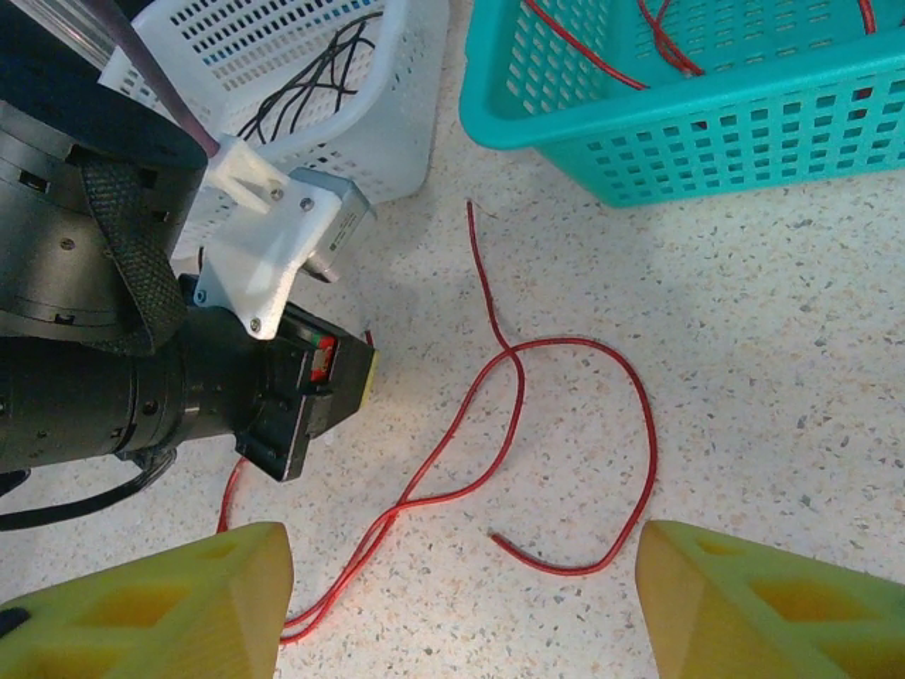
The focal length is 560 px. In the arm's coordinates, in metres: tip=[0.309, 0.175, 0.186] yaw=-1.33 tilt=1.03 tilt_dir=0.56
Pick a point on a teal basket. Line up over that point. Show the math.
Teal basket: pixel (799, 98)
Going straight down, the gripper lands at: (657, 600)
Gap right in the picture ≈ 0.092 m
Gap up in the picture ≈ 0.153 m
Picture right, in the arm's axes = (cos(yaw), sin(yaw)) = (cos(-1.33), sin(-1.33)) = (0.238, -0.971)
Picture up, in the arm's axes = (-sin(yaw), cos(yaw)) = (0.971, 0.238)
Move = gap right × picture right + gap up × picture up = 0.092 × (0.238, -0.971) + 0.153 × (0.971, 0.238) = (0.170, -0.053) m
Goal = tip + move = (0.309, 0.175) + (0.170, -0.053) = (0.479, 0.122) m
Distance to move = √(0.170² + (-0.053)²) = 0.178 m
Already lined up (within 0.02 m)? 0.178 ≥ 0.02, so no
